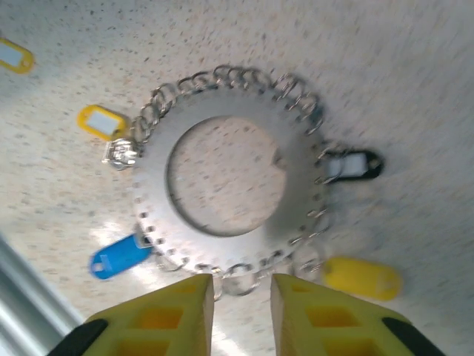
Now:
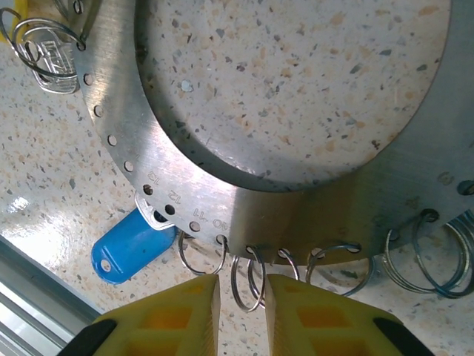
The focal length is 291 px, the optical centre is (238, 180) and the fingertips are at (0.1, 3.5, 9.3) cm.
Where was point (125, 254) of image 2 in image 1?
[115, 261]
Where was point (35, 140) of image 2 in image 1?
[77, 185]
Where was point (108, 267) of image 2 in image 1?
[102, 267]
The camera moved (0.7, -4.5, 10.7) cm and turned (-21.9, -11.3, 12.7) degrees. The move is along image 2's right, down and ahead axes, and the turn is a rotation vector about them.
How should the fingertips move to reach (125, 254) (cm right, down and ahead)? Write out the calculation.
In image 1: (115, 261)
Lens distortion: small
With the camera's turn undone = (115, 261) rotated by (21.9, 11.3, -12.7) degrees = (189, 163)
Shift in y = 163 − 254 = -91 px
Pixels from centre = 163 − 180 = -17 px
Depth = (focal length × move down − pixels from centre × move ahead) / shift = (291 × (-4.5) − (-17) × 10.7) / (-91) = (-1309.5 − (-181.9)) / (-91) = -1127.6 / (-91) = 12.4 cm
Right of the camera = (x − centre x) × depth / focal length = (125 − 238) × 12.4 / 291 = -4.8 cm
Down from the camera = (y − centre y) × depth / focal length = (254 − 180) × 12.4 / 291 = 3.2 cm
From the fingertips = (right, down, depth) − fingertips = (-4.8, 3.2, 12.4) − (0.1, 3.5, 9.3) = (-4.9, -0.3, 3.1) cm
Between the fingers? no
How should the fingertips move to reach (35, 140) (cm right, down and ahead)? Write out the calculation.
In image 1: (77, 185)
Lens distortion: small
With the camera's turn undone = (77, 185) rotated by (21.9, 11.3, -12.7) degrees = (133, 103)
Shift in x = 133 − 35 = 98 px
Pixels from centre = 133 − 238 = -105 px
Depth = (focal length × move right − pixels from centre × move ahead) / shift = (291 × 0.7 − (-105) × 10.7) / 98 = (203.7 − (-1123.5)) / 98 = 1327.2 / 98 = 13.5 cm
Right of the camera = (x − centre x) × depth / focal length = (35 − 238) × 13.5 / 291 = -9.4 cm
Down from the camera = (y − centre y) × depth / focal length = (140 − 180) × 13.5 / 291 = -1.9 cm
From the fingertips = (right, down, depth) − fingertips = (-9.4, -1.9, 13.5) − (0.1, 3.5, 9.3) = (-9.5, -5.4, 4.2) cm
Between the fingers? no
